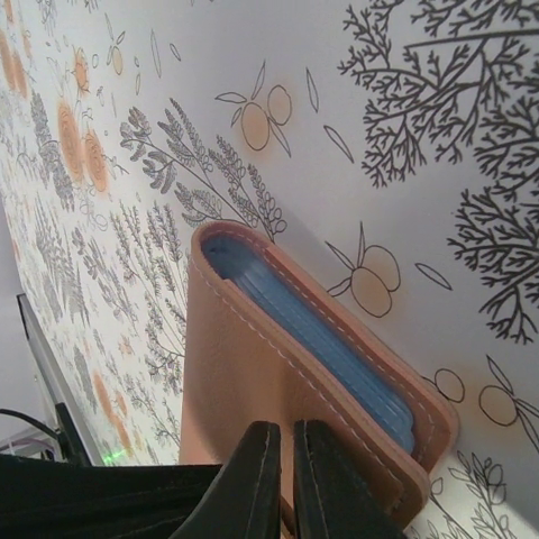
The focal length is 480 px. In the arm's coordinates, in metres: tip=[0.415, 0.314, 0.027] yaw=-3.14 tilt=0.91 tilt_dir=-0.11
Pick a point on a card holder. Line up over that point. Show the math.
Card holder: pixel (288, 364)
Going straight down, the gripper lands at: (300, 442)
Error right in the image ≈ -0.004 m
Error up in the image ≈ 0.016 m
Image right, in the arm's axes = (cos(yaw), sin(yaw)) = (cos(-3.14), sin(-3.14)) = (-1.000, -0.002)
Image up, in the arm's axes = (-sin(yaw), cos(yaw)) = (0.002, -1.000)
Move = error right × image right + error up × image up = -0.004 × (-1.000, -0.002) + 0.016 × (0.002, -1.000) = (0.004, -0.016) m
New position = tip + move = (0.415, 0.314) + (0.004, -0.016) = (0.419, 0.298) m
Distance to move = √(0.004² + (-0.016)²) = 0.016 m
Lined up before the move (within 0.02 m)? 0.016 < 0.02, so yes
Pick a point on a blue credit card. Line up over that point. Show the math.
Blue credit card: pixel (235, 261)
Going straight down, the gripper lands at: (300, 442)
Error right in the image ≈ -0.034 m
Error up in the image ≈ 0.028 m
Image right, in the arm's axes = (cos(yaw), sin(yaw)) = (cos(-3.14), sin(-3.14)) = (-1.000, -0.002)
Image up, in the arm's axes = (-sin(yaw), cos(yaw)) = (0.002, -1.000)
Move = error right × image right + error up × image up = -0.034 × (-1.000, -0.002) + 0.028 × (0.002, -1.000) = (0.034, -0.028) m
New position = tip + move = (0.415, 0.314) + (0.034, -0.028) = (0.449, 0.286) m
Distance to move = √(0.034² + (-0.028)²) = 0.044 m
Lined up before the move (within 0.02 m)? 0.044 ≥ 0.02, so no
